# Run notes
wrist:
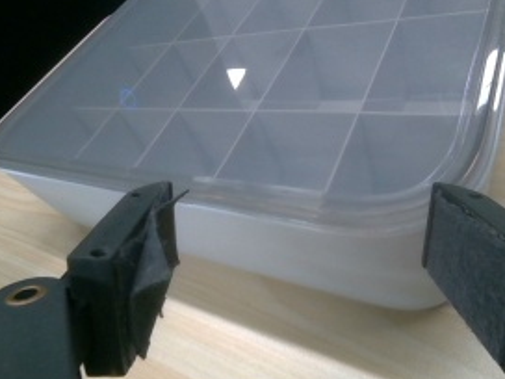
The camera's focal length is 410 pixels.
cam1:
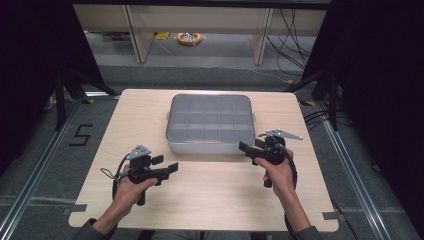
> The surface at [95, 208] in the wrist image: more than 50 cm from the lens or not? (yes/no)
no
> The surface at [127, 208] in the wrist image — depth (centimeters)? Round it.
9
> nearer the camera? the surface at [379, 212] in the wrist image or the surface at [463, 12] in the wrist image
surface at [379, 212] in the wrist image
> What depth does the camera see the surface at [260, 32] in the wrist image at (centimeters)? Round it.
27
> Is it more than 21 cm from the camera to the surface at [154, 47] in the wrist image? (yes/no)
yes
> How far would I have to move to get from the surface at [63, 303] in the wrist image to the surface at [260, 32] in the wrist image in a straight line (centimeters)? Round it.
24
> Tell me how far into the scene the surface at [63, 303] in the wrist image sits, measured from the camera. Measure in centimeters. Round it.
6
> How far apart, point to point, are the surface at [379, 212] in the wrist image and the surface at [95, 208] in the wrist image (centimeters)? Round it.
18
